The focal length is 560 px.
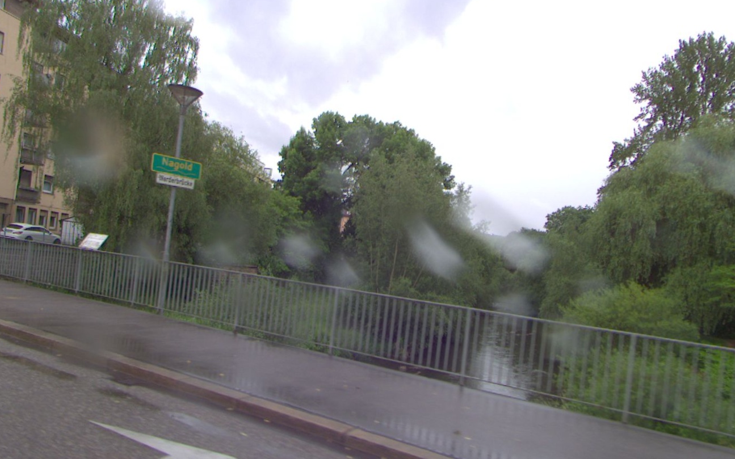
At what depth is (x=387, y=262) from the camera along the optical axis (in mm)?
46069

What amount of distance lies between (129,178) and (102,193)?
209cm

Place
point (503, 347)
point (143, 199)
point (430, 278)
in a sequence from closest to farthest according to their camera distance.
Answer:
point (503, 347), point (143, 199), point (430, 278)

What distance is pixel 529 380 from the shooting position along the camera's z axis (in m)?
6.94

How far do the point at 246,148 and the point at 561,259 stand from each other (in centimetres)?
2737

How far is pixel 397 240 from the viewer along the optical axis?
41992mm

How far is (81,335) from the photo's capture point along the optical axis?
7671 mm

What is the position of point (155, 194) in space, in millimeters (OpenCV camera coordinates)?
(-11541, -1795, 30816)

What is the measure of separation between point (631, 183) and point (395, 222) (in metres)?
25.4

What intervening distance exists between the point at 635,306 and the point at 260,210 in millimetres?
26695

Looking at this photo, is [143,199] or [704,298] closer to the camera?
[143,199]

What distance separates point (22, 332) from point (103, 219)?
24.5m

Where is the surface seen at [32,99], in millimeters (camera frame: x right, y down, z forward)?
(-20079, -7420, 34238)

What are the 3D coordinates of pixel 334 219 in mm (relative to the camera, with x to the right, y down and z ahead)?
(-4277, -1216, 73530)

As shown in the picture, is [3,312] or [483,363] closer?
[483,363]

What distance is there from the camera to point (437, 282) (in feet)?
144

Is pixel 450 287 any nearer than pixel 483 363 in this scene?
No

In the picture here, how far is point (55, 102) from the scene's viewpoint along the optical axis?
33.6 m

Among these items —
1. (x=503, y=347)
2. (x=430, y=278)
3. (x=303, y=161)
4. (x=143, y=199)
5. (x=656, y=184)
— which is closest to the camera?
(x=503, y=347)

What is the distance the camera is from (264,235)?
155 ft

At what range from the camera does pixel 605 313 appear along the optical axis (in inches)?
1062

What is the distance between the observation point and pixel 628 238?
45517 mm

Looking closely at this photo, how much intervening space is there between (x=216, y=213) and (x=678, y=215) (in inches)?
1448
